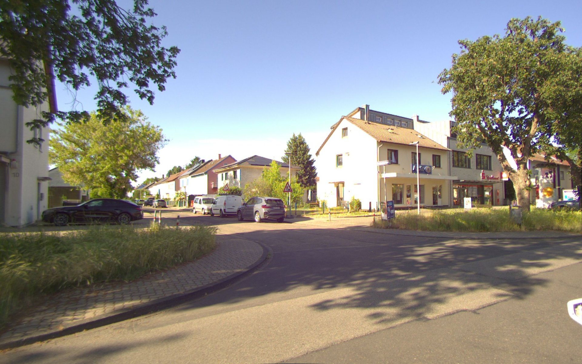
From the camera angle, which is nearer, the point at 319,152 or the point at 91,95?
the point at 91,95

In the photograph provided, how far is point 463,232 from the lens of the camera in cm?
1161

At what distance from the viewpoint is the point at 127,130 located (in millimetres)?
32958

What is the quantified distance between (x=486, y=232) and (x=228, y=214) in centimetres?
1864

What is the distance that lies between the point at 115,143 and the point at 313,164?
134ft

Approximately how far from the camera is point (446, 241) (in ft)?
31.0

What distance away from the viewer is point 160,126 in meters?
38.2

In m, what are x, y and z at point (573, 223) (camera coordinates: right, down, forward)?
(11.87, 1.57, 12.62)

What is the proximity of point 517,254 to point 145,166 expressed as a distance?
133ft

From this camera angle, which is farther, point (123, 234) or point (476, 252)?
point (476, 252)

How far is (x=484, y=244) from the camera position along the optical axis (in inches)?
361

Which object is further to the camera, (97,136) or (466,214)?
(97,136)

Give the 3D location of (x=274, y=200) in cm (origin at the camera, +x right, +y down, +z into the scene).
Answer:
(-117, 101, 1850)

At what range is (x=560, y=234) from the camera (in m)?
11.0

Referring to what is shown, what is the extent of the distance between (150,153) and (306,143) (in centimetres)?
3618

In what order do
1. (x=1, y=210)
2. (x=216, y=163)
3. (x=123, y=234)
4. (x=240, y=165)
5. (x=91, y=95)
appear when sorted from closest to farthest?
(x=123, y=234), (x=91, y=95), (x=1, y=210), (x=240, y=165), (x=216, y=163)

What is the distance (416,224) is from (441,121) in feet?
82.4

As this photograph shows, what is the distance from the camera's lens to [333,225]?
15.2m

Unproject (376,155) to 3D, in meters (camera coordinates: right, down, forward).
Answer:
(7.52, -2.52, 26.80)

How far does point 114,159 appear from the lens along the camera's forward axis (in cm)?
3209

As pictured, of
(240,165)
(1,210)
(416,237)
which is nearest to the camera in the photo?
(416,237)

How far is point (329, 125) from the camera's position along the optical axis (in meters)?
35.0

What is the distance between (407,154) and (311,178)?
39410 mm
